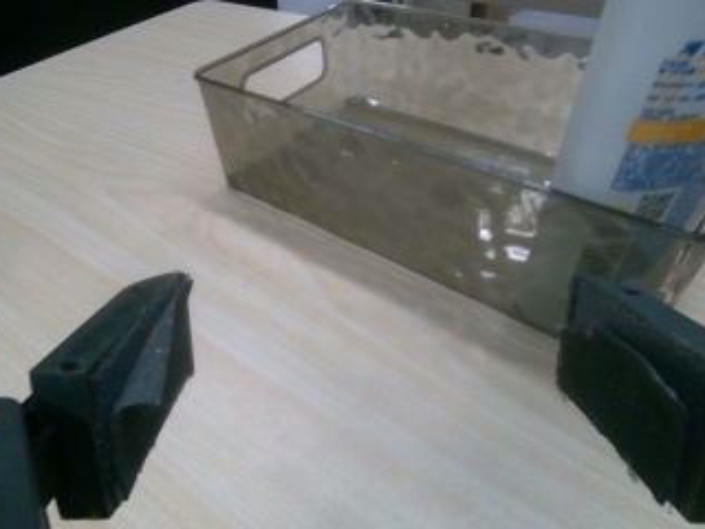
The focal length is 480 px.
Order the bin @ (x=415, y=210) and point (x=320, y=444) by distance to the camera: which is closest?
point (x=320, y=444)

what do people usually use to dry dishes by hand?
a dish towel

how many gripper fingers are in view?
two

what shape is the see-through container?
It's a rectangular, open-topped box.

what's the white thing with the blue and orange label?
It's a white plastic bottle with a printed label.

